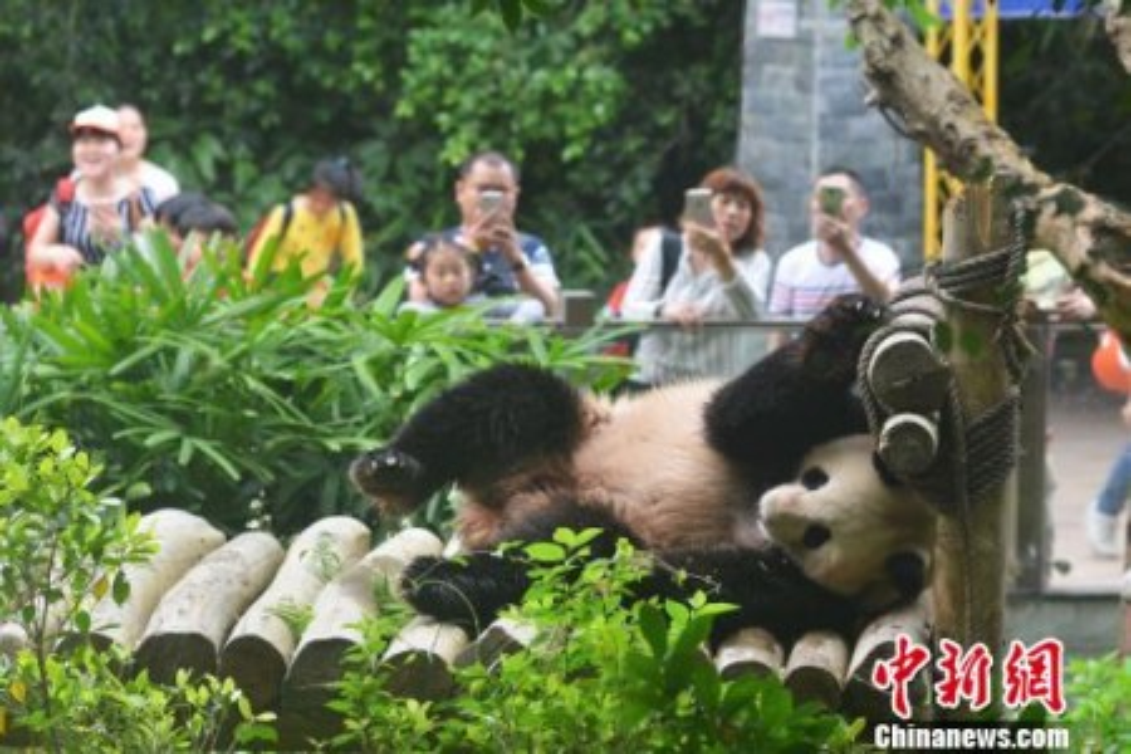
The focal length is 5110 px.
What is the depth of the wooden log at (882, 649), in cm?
985.8
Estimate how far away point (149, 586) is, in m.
11.48
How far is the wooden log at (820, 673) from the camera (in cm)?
985.8
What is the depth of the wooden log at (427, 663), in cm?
990.1
